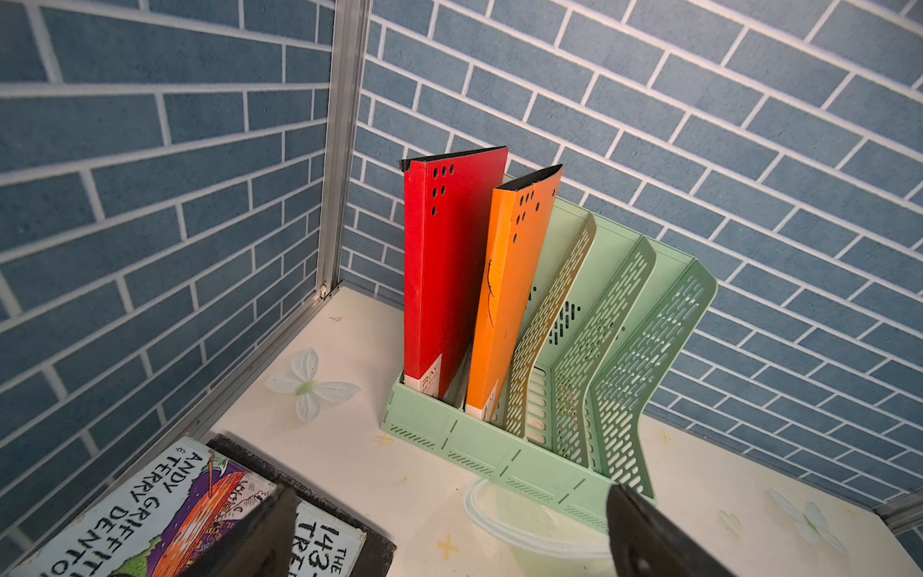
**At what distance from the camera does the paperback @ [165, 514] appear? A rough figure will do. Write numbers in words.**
Twenty-six centimetres

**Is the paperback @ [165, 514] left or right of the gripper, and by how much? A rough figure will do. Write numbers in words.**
Left by twenty-three centimetres

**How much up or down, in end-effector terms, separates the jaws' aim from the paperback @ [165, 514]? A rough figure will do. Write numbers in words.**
Down by seventeen centimetres

